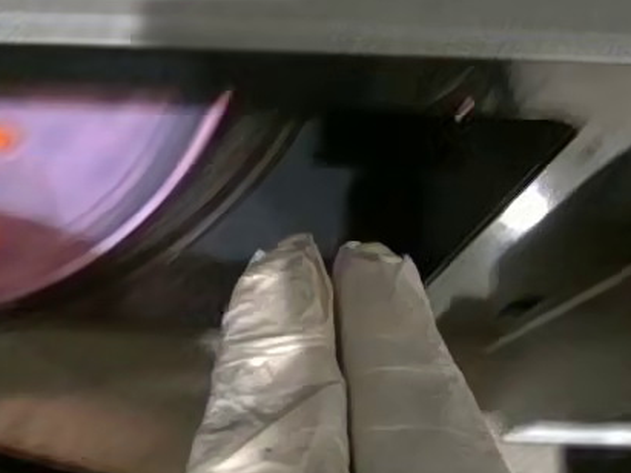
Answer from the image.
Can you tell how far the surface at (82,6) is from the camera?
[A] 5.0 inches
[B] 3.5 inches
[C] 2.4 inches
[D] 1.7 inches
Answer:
A
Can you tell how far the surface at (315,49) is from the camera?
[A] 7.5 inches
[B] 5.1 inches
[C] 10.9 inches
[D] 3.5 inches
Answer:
B
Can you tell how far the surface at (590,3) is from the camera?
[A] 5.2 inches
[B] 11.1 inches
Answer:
A
